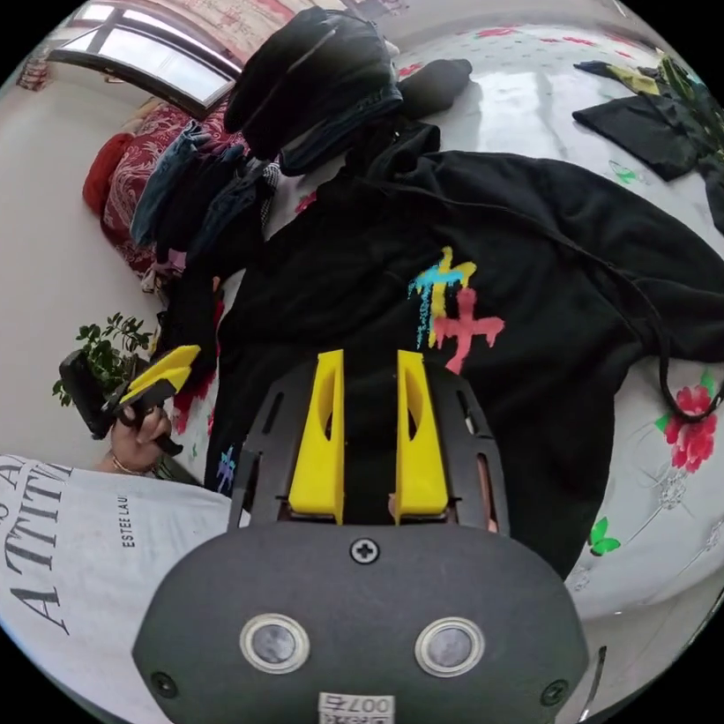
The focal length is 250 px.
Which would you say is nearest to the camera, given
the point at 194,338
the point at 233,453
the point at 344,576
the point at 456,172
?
the point at 344,576

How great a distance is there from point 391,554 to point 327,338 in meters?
0.334

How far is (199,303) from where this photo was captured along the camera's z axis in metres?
0.639

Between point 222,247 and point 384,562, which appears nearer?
point 384,562

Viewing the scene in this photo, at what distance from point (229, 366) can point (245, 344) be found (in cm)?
7.1

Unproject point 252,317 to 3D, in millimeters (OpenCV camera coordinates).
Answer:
(-226, -93, 474)

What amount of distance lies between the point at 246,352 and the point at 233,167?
546 millimetres

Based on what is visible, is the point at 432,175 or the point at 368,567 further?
the point at 432,175

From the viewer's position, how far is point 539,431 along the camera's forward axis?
0.604 feet

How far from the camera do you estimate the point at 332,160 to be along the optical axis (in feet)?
1.829

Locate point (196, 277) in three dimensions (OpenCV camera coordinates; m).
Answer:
(-0.535, -0.273, 0.660)

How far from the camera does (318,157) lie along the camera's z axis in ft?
1.741

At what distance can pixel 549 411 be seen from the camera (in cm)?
18.0

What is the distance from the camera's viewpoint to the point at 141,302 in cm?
108.9

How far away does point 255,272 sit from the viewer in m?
0.569

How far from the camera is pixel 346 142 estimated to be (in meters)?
0.485

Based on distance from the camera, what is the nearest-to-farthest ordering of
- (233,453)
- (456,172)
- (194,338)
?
1. (456,172)
2. (233,453)
3. (194,338)

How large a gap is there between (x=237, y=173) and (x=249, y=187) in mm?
59

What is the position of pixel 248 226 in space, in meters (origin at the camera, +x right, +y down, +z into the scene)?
(-0.330, -0.396, 0.608)

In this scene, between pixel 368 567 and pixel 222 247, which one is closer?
pixel 368 567

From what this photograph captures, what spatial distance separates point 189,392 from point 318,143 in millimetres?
812

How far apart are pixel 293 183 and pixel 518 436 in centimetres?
86.8

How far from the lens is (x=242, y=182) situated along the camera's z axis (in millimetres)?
537
